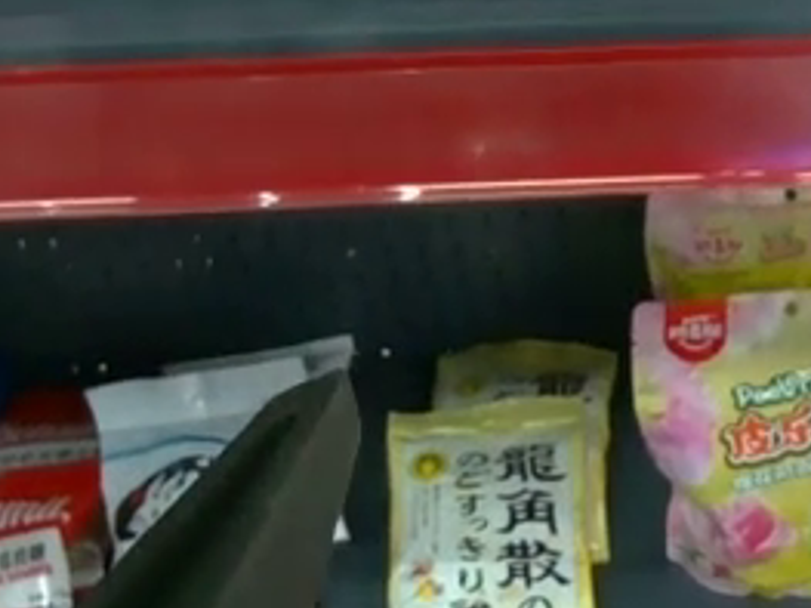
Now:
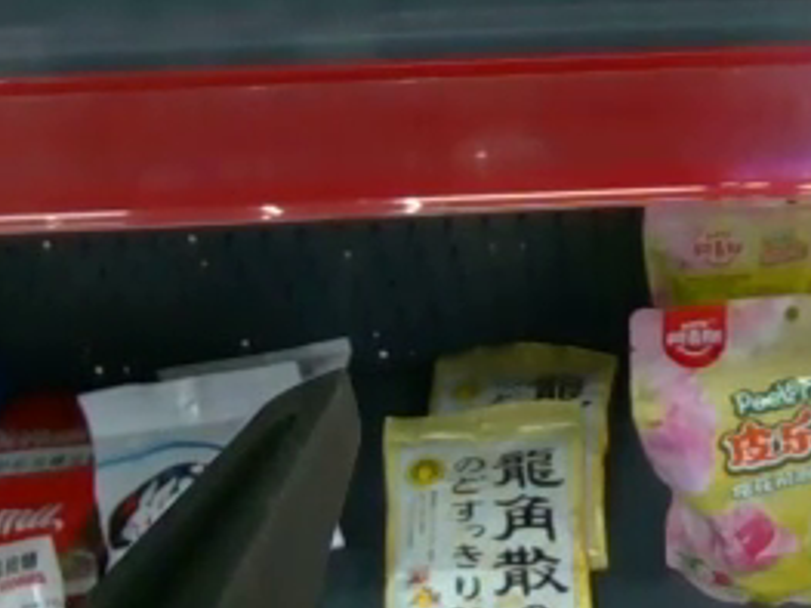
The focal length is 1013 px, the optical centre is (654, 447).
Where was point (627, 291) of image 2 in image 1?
[629, 287]
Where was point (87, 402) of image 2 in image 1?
[94, 397]
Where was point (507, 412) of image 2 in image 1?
[509, 408]
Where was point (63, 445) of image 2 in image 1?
[69, 439]
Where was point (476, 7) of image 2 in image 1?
[488, 1]
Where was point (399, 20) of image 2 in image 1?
[413, 12]
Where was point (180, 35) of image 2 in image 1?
[200, 26]
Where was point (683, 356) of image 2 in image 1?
[684, 350]
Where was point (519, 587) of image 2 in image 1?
[521, 580]
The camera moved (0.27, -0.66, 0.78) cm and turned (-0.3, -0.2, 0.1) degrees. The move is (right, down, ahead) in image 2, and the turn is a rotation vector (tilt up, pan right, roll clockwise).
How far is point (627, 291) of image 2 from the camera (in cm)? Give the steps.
Same point in image 1: (629, 287)
Lens distortion: small
Without the rotation = (629, 287) rotated by (0.3, 0.2, -0.1) degrees = (632, 282)
Shift in y = 282 − 291 = -9 px, too small to triangulate
Depth ≈ 72.4 cm
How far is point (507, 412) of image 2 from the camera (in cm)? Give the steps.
Same point in image 1: (509, 408)
Lens distortion: small
Without the rotation = (509, 408) rotated by (0.3, 0.2, -0.1) degrees = (513, 403)
Shift in y = 403 − 412 = -9 px, too small to triangulate
Depth ≈ 67.7 cm
